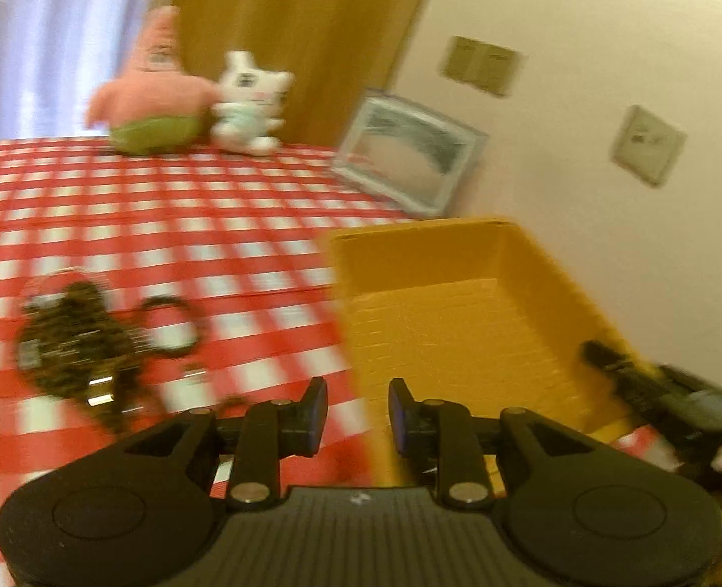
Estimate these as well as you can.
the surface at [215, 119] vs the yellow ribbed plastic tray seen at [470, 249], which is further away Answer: surface at [215, 119]
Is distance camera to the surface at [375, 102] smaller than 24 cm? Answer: No
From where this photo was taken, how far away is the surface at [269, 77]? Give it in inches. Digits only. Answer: 21.8
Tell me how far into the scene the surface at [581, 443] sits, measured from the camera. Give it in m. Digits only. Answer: 0.071
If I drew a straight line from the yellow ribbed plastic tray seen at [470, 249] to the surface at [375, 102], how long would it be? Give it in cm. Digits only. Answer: 33.5
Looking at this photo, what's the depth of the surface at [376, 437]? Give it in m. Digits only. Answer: 0.185
